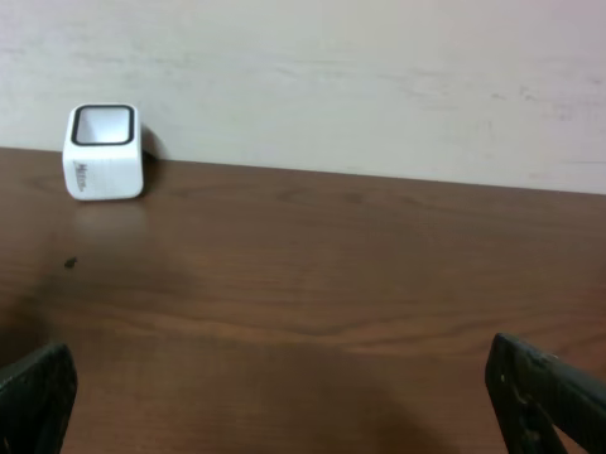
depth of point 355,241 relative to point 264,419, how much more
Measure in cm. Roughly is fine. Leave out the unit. 19
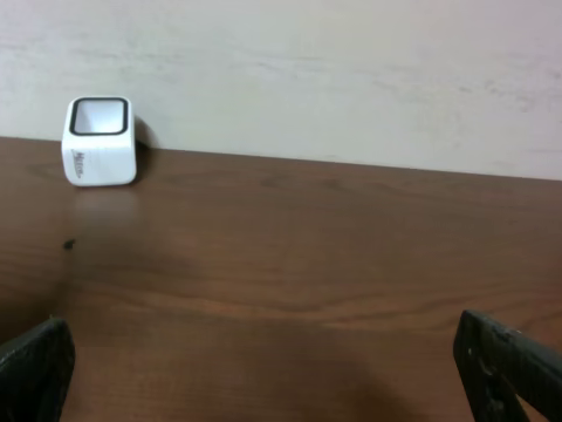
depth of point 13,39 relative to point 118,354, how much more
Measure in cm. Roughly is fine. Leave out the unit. 24
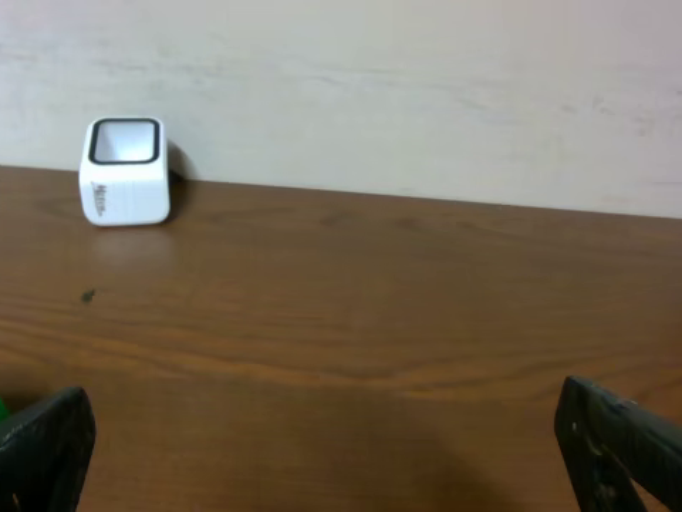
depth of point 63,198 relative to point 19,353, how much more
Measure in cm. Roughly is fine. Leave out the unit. 20
